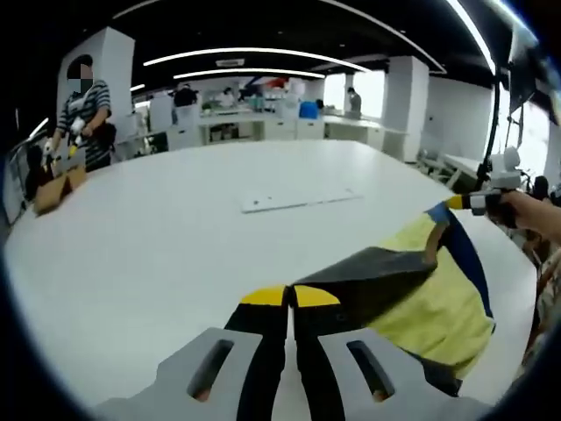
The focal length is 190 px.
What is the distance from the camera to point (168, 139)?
1.69 m

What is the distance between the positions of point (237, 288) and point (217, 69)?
22.182 feet

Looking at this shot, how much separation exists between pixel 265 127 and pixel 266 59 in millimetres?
4679

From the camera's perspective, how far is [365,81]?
14.263 feet

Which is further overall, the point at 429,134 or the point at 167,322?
the point at 429,134

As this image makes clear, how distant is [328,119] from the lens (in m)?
2.57

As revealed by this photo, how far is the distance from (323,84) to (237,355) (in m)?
7.53

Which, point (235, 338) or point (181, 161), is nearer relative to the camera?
point (235, 338)

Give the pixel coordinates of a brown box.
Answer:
[54, 191]

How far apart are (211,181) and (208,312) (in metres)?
0.36

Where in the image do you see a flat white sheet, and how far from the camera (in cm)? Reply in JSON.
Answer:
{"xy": [298, 199], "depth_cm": 39.1}

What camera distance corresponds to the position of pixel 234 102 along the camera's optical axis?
4967 mm

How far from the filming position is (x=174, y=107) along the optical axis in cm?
164.5

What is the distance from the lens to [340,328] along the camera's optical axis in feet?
0.21

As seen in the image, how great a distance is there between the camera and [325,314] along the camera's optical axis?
3.03 inches

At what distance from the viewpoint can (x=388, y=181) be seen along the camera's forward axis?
1.738 feet

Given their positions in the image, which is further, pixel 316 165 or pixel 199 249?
pixel 316 165

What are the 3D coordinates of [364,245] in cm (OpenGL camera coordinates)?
(12.2, -6.2, -27.7)

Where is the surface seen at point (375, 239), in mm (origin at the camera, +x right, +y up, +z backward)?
(149, -57, -290)

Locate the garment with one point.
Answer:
(438, 307)
